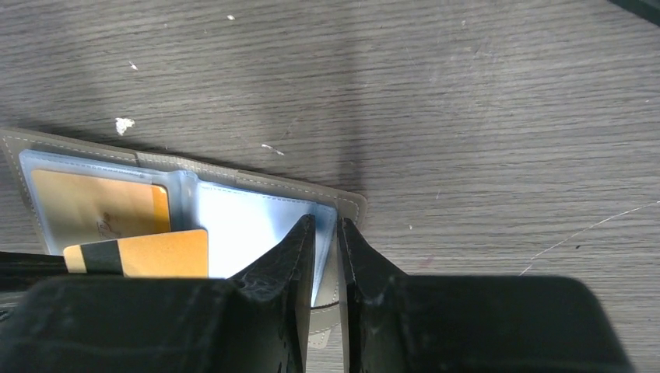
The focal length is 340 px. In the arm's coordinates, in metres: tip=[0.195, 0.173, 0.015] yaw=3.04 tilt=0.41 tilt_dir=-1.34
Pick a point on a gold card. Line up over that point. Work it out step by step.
Gold card: pixel (97, 209)
Spot straight below the gripper: (326, 219)
Offset right in the image ~ -0.103 m
Offset up in the image ~ 0.006 m
Image right, in the arm's axes = (cos(yaw), sin(yaw)) = (cos(3.04), sin(3.04)) = (-0.995, 0.101)
Image up, in the arm's axes = (-sin(yaw), cos(yaw)) = (-0.101, -0.995)
Move = offset right * image right + offset up * image up = -0.103 * (-0.995, 0.101) + 0.006 * (-0.101, -0.995) = (0.102, -0.016) m
Target = tip + move = (0.195, 0.173) + (0.102, -0.016) = (0.297, 0.157) m
Length of the move = sqrt(0.102**2 + (-0.016)**2) = 0.103 m
Lined up before the move (within 0.02 m)? 0.103 >= 0.02, so no
